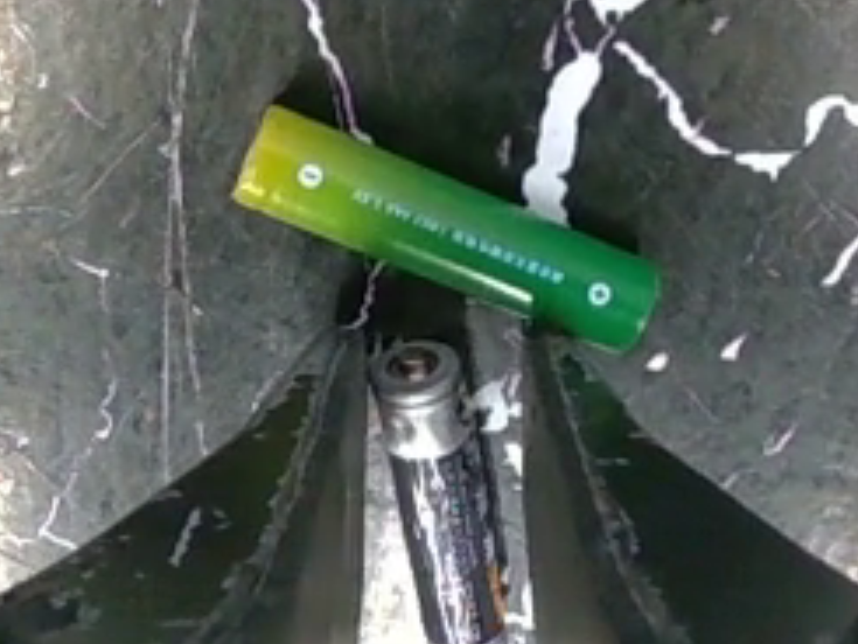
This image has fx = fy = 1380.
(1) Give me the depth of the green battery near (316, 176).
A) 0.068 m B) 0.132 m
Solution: B) 0.132 m
